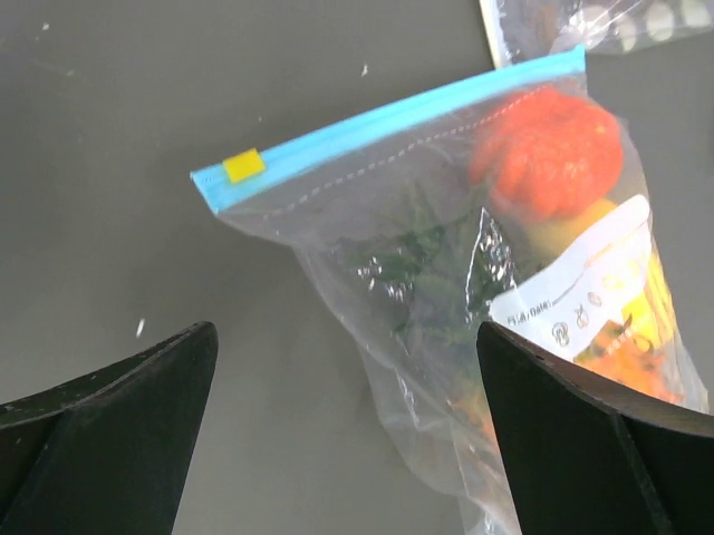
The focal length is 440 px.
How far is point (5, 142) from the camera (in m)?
0.191
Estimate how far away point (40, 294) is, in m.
0.197
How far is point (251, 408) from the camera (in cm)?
23.4
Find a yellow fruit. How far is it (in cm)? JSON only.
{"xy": [575, 229], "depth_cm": 21.2}
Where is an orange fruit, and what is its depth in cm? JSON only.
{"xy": [547, 151], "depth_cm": 22.4}
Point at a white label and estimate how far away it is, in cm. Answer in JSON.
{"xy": [569, 292], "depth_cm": 18.8}
